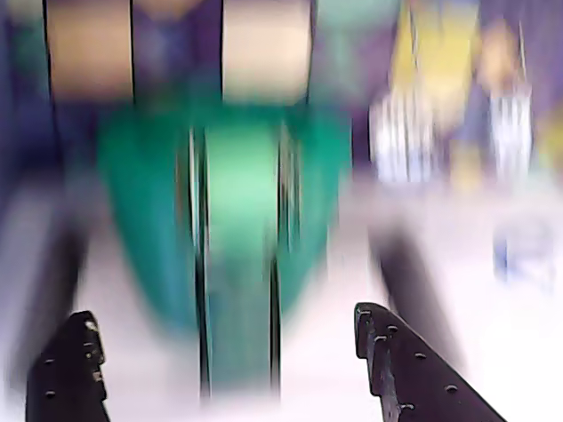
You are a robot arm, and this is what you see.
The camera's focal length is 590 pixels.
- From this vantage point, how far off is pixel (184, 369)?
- 12.6 inches
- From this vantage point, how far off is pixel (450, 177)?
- 18.3 inches
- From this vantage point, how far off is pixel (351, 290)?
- 14.4 inches
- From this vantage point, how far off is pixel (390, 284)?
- 14.6 inches
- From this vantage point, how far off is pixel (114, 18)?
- 14.7 inches
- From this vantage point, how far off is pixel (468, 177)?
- 18.3 inches
